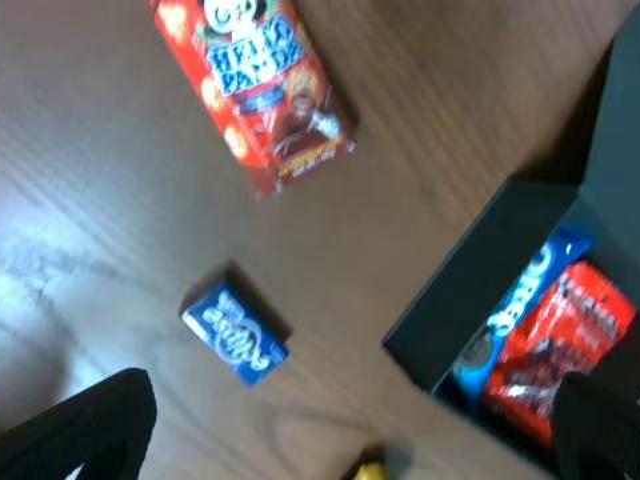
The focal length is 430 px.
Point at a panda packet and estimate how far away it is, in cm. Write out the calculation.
Location: (242, 47)
Opposite edges: (202, 102), (309, 42)
Apparent size = sqrt((309 - 202)^2 + (102 - 42)^2) = 123 px
Real size: about 7.4 cm
Depth = focal length * real size / apparent size = 430 * 7.4 / 123 = 25.9 cm
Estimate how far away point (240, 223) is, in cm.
31.1
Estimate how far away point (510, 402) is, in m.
0.39
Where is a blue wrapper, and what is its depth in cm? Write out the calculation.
Location: (227, 326)
Opposite edges: (216, 351), (255, 317)
Apparent size = sqrt((255 - 216)^2 + (351 - 317)^2) = 52 px
Real size: about 3.6 cm
Depth = focal length * real size / apparent size = 430 * 3.6 / 52 = 29.8 cm
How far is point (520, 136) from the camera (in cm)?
37.2
